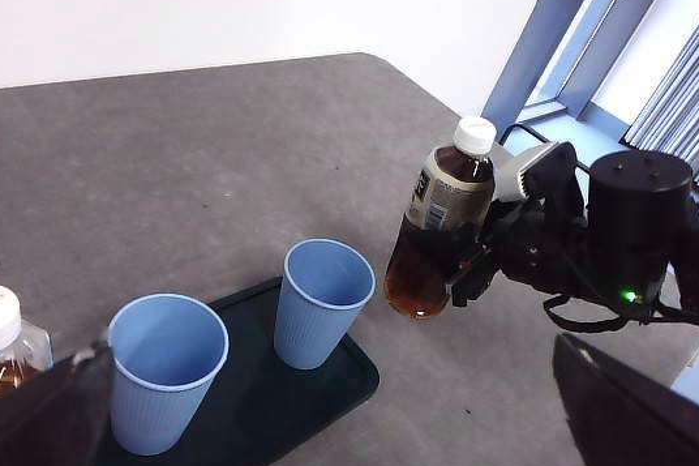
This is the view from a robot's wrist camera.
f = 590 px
Compared with the blue cup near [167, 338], which side is the bottle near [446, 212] on in the image, left or right? Answer: right
Considering only width, is the bottle narrow enough to pass between fingers opened to 20 cm? Answer: Yes.
The blue cup doesn't move. Which direction in the frame, up or down, does the bottle have to travel to reach it? Answer: down
